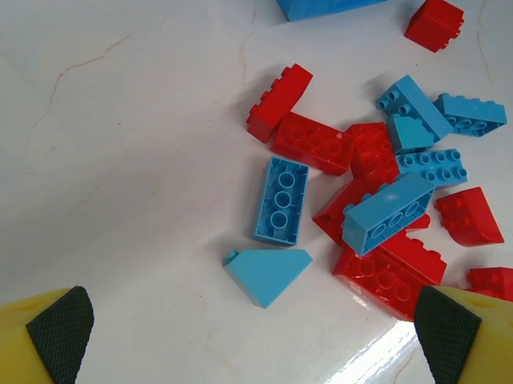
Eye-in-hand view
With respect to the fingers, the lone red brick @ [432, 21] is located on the right.
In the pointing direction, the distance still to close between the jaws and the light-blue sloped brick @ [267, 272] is 4.2 inches.
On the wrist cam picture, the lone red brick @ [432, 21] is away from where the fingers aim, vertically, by 2.8 inches up.
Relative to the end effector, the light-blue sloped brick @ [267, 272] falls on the right.
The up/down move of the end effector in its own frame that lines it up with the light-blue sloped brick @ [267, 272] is 3.2 inches down.
